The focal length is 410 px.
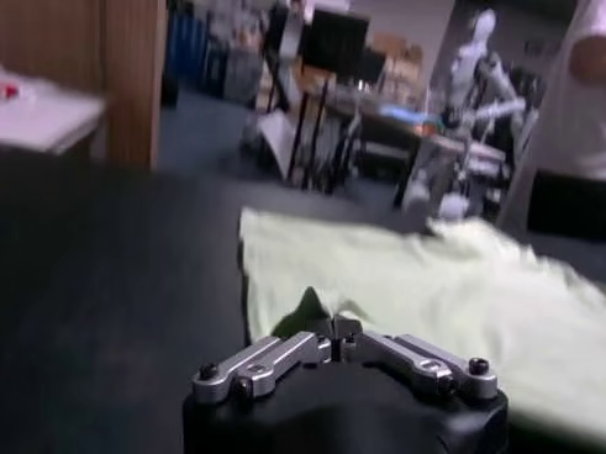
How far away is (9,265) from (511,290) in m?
0.57

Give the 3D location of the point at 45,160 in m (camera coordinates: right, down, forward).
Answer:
(-0.373, -0.095, 0.595)

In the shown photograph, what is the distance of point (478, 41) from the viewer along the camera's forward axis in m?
2.67

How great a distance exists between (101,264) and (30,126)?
0.49m

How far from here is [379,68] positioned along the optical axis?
155.87 inches

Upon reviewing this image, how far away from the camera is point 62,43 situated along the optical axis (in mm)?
1247

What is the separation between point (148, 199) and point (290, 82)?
347.0cm

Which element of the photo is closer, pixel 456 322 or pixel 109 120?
pixel 456 322

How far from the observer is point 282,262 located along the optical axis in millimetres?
479

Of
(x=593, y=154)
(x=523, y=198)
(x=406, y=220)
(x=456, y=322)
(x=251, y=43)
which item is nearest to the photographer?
(x=456, y=322)

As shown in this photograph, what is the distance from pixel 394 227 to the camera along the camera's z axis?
2.181 feet

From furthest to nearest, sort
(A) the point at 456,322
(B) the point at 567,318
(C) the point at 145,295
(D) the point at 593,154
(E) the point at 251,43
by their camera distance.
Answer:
(E) the point at 251,43 > (D) the point at 593,154 > (B) the point at 567,318 > (A) the point at 456,322 > (C) the point at 145,295

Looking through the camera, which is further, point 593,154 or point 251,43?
point 251,43

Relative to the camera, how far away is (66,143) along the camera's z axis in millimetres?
807

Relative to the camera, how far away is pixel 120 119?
1.15 meters

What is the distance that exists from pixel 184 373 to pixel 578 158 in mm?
1111

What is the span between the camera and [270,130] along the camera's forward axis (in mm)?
3279

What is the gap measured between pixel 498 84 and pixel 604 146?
1873mm

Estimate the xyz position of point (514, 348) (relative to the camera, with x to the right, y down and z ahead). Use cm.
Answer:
(21.7, 12.5, 40.7)

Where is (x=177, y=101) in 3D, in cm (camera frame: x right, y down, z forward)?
(-162.0, -161.2, 528.0)

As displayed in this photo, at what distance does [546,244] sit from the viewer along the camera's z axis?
762 mm

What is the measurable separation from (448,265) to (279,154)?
2.80 m

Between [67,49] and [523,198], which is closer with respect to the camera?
[67,49]
